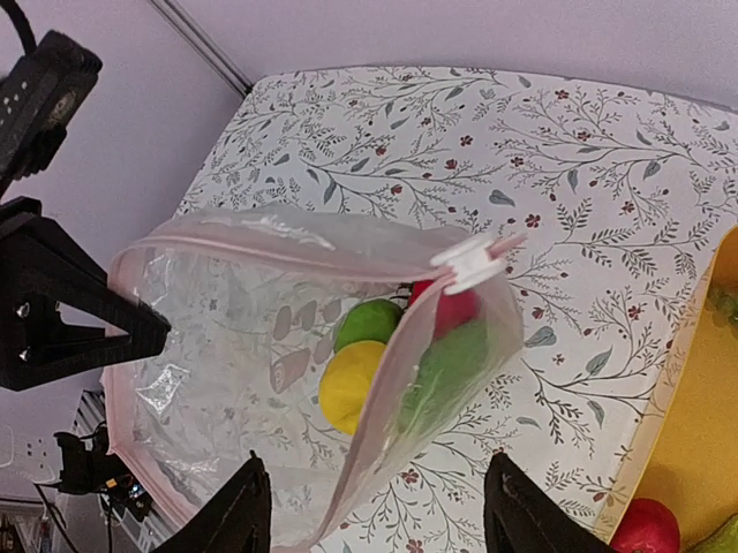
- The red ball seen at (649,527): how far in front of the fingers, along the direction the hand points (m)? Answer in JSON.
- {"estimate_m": 0.033}
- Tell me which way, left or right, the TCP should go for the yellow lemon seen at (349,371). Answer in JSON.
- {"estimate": "left"}
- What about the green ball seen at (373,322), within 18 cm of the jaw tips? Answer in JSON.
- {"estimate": false}
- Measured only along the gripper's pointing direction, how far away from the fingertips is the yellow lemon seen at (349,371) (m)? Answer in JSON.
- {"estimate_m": 0.166}
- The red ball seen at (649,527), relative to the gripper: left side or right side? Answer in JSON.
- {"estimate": "right"}
